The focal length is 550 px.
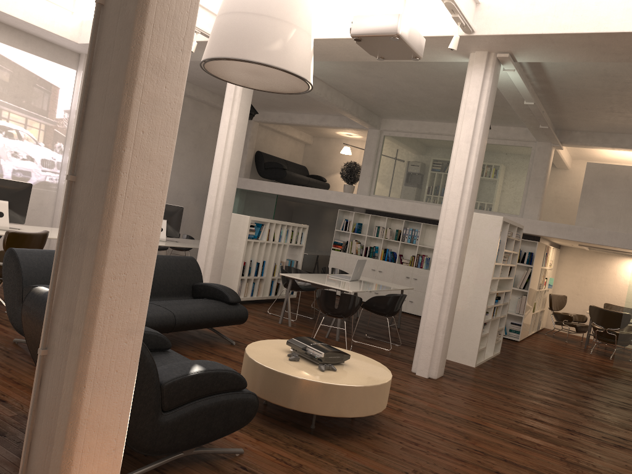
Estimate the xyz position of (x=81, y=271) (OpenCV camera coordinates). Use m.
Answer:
(-1.22, 0.18, 2.86)

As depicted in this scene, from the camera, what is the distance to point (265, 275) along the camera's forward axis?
12.2 meters

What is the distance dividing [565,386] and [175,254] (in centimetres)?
1164

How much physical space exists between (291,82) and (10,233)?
4.41 metres

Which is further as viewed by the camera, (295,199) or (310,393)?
(295,199)

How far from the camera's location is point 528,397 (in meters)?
8.23

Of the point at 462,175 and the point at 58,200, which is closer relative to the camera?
the point at 462,175

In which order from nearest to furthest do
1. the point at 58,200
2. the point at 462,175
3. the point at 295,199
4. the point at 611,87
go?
the point at 462,175, the point at 611,87, the point at 58,200, the point at 295,199

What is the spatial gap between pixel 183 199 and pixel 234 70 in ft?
35.8

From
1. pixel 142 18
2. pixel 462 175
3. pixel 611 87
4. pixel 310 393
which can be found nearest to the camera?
pixel 142 18

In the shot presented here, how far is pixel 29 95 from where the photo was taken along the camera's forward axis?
12.3 meters

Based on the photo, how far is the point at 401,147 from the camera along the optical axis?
52.1 ft

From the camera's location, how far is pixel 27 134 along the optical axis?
12.4 metres

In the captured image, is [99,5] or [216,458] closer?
[99,5]

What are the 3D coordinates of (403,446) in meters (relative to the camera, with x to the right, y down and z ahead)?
(0.88, 2.09, 5.47)

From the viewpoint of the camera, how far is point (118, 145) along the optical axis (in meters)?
2.80

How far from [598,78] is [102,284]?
9383 mm

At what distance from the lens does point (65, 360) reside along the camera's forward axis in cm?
288

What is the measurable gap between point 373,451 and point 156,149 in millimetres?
3641

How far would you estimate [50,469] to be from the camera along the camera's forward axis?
288cm

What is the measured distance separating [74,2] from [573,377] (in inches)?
507

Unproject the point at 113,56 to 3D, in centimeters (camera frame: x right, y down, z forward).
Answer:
(-105, -94, 284)

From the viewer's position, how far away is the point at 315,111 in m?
16.7
